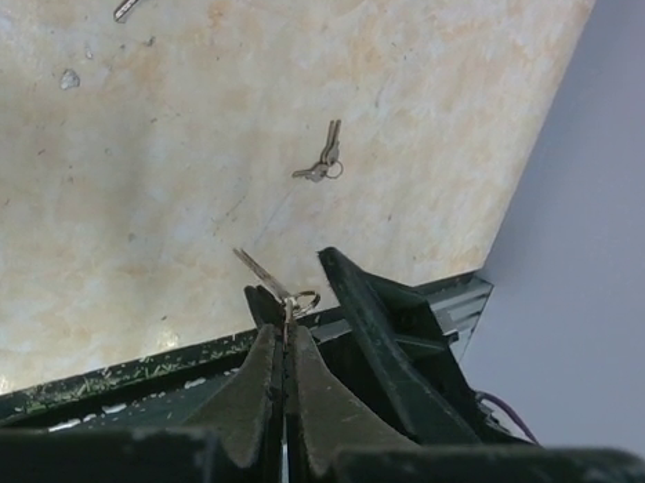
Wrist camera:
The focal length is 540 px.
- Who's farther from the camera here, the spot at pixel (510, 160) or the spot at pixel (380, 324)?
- the spot at pixel (510, 160)
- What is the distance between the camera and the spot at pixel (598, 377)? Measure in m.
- about 0.703m
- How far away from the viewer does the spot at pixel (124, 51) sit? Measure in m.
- about 0.245m
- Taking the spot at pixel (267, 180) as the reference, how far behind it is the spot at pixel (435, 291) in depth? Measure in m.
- about 0.320m
